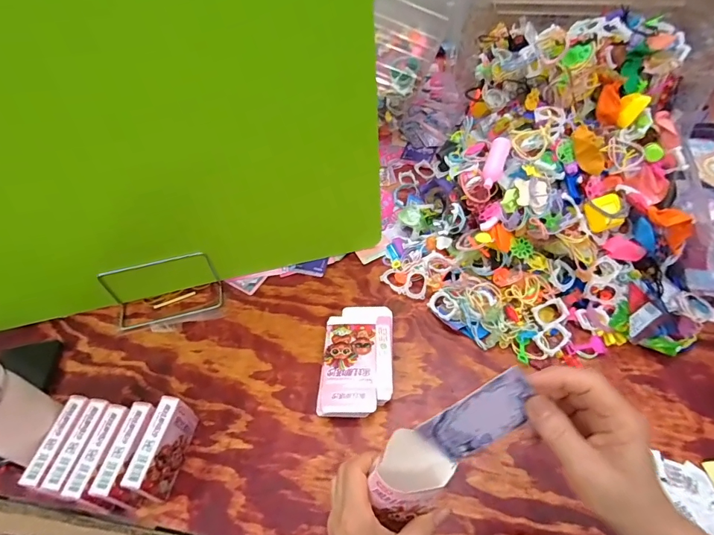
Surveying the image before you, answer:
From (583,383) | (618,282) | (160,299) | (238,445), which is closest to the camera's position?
(583,383)

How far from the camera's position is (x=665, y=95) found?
1.958ft

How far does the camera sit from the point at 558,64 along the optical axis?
1.999ft

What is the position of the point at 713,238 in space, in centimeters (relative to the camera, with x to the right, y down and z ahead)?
(49.0, -3.9, 57.4)

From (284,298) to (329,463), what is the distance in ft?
0.80

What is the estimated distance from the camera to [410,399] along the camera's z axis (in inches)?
20.29

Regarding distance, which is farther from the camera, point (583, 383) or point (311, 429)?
point (311, 429)

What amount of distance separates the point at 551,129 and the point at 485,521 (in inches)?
20.06

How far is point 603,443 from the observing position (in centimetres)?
28.5

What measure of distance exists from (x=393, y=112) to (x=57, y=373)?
0.69m

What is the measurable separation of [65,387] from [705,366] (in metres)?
0.82

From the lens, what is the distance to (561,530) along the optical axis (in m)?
0.41

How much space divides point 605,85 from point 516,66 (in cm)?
12.6

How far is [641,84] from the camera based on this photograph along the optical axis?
0.61 meters

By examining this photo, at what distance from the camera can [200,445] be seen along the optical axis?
0.49 meters

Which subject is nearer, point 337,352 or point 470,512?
point 470,512

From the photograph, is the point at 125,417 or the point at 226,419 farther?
the point at 226,419

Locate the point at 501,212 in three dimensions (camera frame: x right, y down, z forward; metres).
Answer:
(0.200, -0.076, 0.579)

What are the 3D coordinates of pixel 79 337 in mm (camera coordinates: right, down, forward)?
(-401, 102, 603)

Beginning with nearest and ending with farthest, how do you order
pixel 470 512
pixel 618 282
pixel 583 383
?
pixel 583 383 → pixel 470 512 → pixel 618 282

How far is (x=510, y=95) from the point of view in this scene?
2.077ft

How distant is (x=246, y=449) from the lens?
489 millimetres

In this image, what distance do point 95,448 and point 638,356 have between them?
0.64 m
